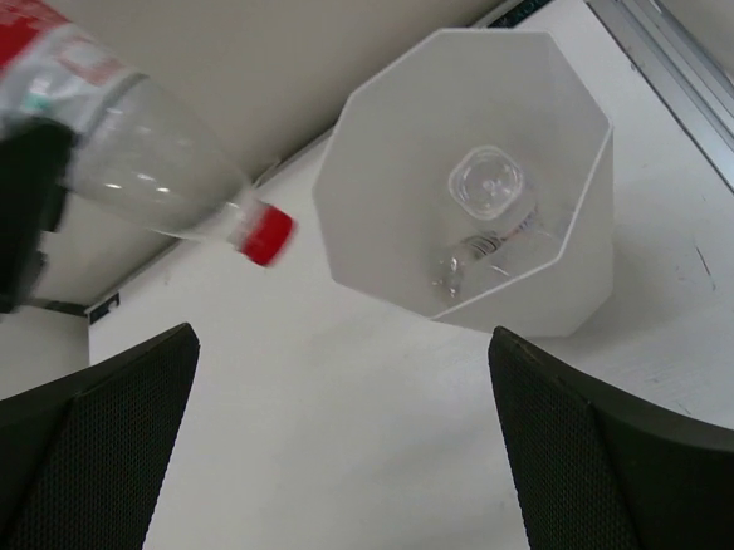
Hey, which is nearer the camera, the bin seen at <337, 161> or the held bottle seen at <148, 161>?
held bottle
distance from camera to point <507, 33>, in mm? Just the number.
345
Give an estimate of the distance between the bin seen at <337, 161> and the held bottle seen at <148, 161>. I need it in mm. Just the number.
210
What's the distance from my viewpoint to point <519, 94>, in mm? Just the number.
404
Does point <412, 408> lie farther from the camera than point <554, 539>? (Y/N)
Y
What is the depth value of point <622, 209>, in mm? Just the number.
543
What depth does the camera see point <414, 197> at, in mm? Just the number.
488
